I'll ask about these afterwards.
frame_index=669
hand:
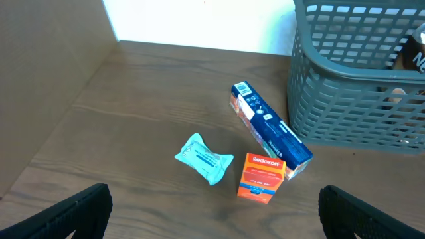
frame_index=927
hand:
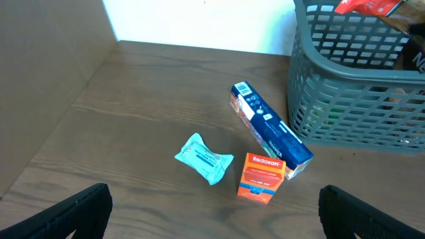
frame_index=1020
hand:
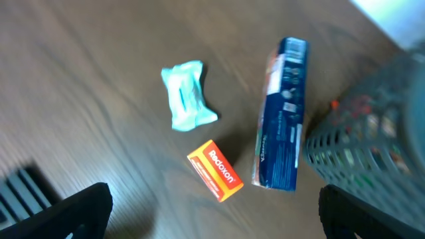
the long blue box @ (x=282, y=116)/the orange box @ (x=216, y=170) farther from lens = long blue box
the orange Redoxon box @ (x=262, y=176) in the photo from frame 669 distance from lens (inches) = 14
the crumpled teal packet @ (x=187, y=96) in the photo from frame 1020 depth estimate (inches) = 15
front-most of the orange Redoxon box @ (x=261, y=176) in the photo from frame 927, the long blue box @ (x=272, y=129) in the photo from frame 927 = orange Redoxon box
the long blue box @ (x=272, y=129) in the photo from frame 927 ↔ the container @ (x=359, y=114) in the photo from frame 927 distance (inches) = 7
